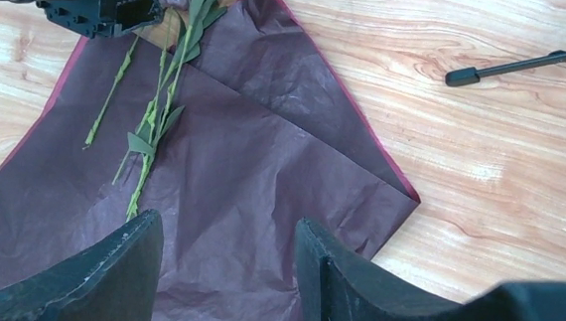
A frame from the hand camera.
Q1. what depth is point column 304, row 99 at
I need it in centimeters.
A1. 33.9 centimeters from the camera.

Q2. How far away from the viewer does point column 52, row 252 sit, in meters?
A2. 0.339 meters or so.

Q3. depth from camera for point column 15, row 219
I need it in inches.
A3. Point column 15, row 219 sits about 13.8 inches away.

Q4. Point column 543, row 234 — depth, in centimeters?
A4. The camera is 30.1 centimeters from point column 543, row 234.

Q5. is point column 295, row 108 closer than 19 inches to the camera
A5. yep

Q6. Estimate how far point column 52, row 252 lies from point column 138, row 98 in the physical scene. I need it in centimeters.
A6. Around 14.9 centimeters.

